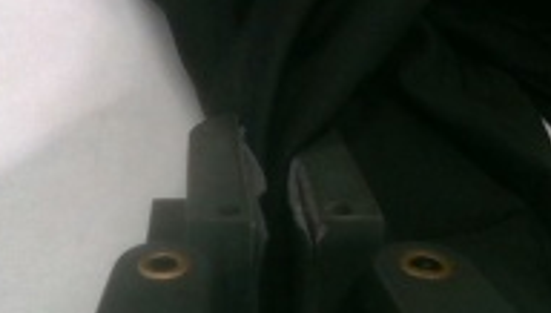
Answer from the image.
What is the depth value of pixel 460,110?
A. 7 inches
B. 4 inches

A

What's the z-distance of pixel 314,231 from the camera?
A. 30 inches
B. 6 inches
C. 3 inches
D. 14 inches

C

Depth to pixel 176,162, please.
A. 3 inches
B. 18 inches
C. 10 inches
D. 5 inches

D

How much extra distance from the camera does pixel 50,124 have compared with pixel 365,305? Report lengths in inches. Roughly is fine.

2 inches.

What's the depth of pixel 248,33 in this frame?
A. 8 inches
B. 5 inches

B

